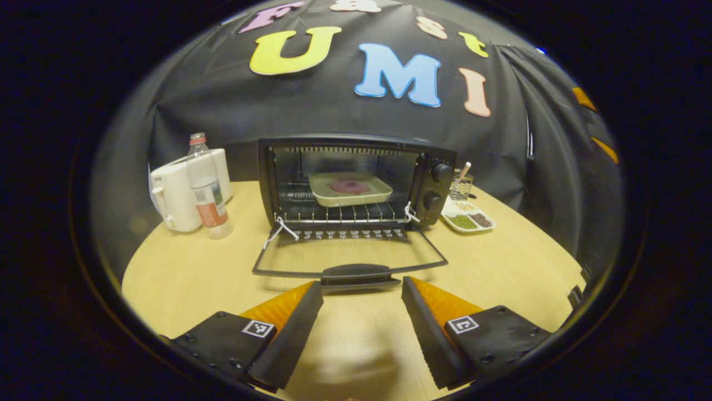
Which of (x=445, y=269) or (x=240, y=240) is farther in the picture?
(x=240, y=240)

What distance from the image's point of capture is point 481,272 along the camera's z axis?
256 millimetres

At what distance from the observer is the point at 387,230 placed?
0.366 metres

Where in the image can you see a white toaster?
(173,189)

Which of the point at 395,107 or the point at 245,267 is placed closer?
the point at 245,267

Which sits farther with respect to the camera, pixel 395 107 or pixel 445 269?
pixel 395 107

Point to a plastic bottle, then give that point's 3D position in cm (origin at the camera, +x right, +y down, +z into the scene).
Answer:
(207, 186), at (-27.9, -3.6, 24.5)

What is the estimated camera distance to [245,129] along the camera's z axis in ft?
1.577

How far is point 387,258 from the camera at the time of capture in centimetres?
29.8

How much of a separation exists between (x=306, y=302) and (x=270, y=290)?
0.156 metres

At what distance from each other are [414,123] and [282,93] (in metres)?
0.489

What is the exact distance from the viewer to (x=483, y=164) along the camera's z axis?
691mm

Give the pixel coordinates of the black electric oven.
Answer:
[356,181]

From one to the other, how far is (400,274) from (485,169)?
79.5 centimetres

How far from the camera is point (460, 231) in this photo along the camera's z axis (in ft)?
1.218

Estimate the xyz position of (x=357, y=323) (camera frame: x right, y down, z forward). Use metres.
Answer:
(0.001, 0.172, 0.179)

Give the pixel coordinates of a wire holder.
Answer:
[460,186]

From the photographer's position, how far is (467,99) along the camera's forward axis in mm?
543

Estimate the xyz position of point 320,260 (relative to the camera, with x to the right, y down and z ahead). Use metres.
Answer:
(-0.061, 0.108, 0.283)

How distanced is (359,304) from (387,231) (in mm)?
192

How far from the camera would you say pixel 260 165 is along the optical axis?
258mm
